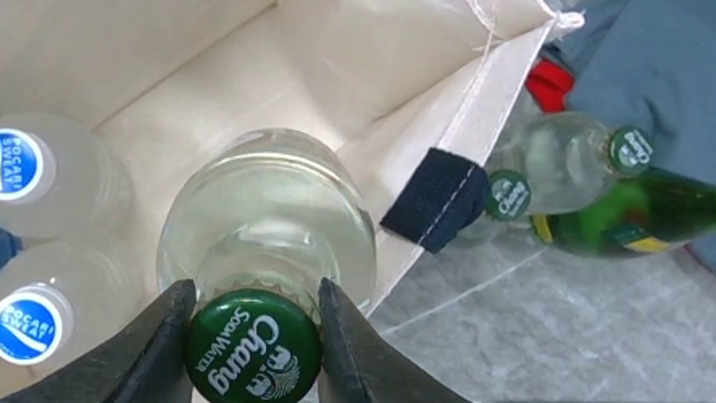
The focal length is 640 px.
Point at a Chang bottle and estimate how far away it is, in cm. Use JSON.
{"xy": [268, 221], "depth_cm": 16.2}
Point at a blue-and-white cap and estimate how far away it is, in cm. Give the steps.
Position in the image: (31, 321)
Edge pixels: (3, 298), (55, 350)
Apparent size = sqrt((55 - 3)^2 + (350 - 298)^2) = 74 px
Real size: about 3.0 cm
Depth = focal length * real size / apparent size = 640 * 3.0 / 74 = 25.9 cm
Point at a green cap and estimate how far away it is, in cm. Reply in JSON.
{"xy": [239, 324], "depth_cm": 11.4}
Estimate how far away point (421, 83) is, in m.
0.352
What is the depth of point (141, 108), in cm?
46.4
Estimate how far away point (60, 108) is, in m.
0.412
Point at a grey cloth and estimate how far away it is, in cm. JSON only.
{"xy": [676, 52], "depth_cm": 46.6}
